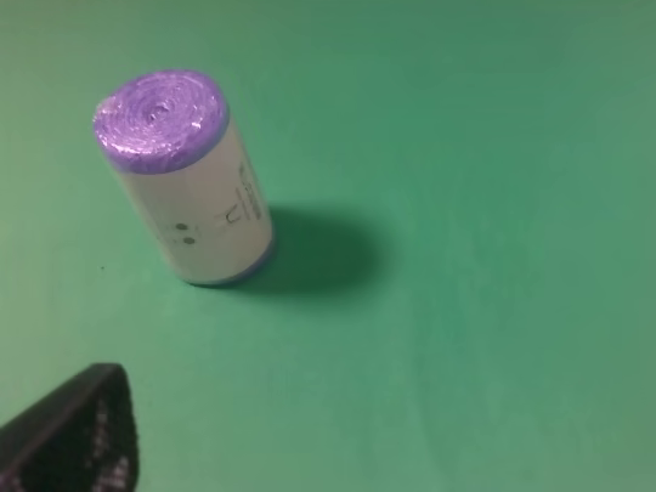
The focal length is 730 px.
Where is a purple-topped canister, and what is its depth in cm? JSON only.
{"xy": [165, 130], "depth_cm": 35.1}
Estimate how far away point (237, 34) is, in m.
0.589
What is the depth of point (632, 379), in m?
0.377
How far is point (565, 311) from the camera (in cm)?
40.5
